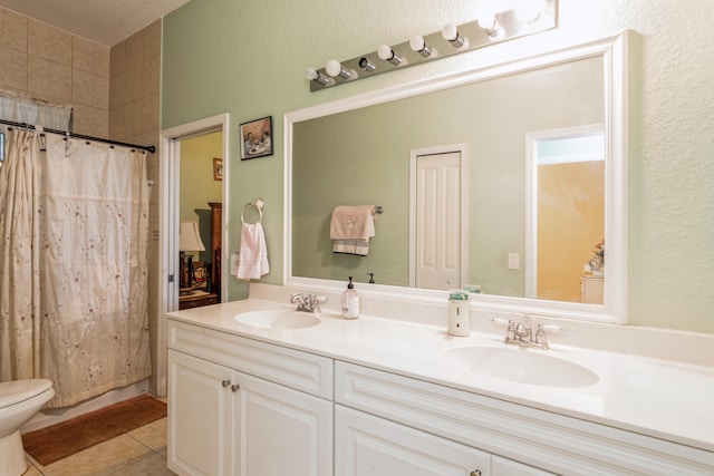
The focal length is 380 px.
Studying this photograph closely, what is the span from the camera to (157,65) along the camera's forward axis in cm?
272

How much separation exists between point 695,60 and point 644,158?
0.30 metres

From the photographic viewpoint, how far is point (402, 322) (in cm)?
159

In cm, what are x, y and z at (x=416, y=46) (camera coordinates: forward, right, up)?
(148, 23, 75)

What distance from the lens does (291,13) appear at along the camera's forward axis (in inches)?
79.3

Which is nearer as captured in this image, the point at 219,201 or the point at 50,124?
the point at 50,124

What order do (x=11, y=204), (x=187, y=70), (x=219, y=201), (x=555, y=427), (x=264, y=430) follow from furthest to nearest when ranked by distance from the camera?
(x=219, y=201) > (x=187, y=70) > (x=11, y=204) > (x=264, y=430) > (x=555, y=427)

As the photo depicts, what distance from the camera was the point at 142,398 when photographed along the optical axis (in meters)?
2.73

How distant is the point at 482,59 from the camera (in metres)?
1.46

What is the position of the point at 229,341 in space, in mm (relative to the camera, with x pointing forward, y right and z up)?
(1500, -507, -412)

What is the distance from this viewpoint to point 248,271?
2061mm

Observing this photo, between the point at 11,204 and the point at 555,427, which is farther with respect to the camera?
the point at 11,204

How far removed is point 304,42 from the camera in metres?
1.97

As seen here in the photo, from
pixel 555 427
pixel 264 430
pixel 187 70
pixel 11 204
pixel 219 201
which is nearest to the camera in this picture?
pixel 555 427

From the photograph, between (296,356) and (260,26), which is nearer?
(296,356)

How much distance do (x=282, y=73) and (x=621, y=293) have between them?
1852 millimetres

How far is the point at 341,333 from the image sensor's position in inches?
55.6

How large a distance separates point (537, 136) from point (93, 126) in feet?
10.7

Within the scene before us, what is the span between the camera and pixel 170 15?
2.64 m

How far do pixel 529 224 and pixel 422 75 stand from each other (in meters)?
0.77

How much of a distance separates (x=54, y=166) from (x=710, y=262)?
314 cm

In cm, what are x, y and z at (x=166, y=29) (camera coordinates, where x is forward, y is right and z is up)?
(266, -134, 147)

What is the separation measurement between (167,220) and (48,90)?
1288 mm
